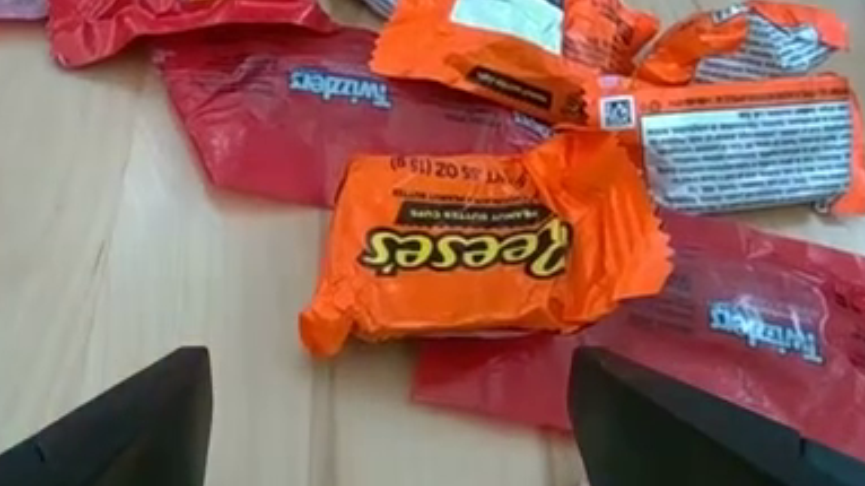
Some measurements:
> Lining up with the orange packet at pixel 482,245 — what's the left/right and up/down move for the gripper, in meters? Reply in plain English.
To line the gripper up with the orange packet at pixel 482,245, it should move 0.020 metres right and 0.005 metres up.
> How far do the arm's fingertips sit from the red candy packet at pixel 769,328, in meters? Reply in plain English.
From the fingertips, the distance to the red candy packet at pixel 769,328 comes to 0.100 metres.
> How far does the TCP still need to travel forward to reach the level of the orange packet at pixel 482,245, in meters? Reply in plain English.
Moving straight along its axis, the tool tip reaches the level of the orange packet at pixel 482,245 after 0.049 metres.
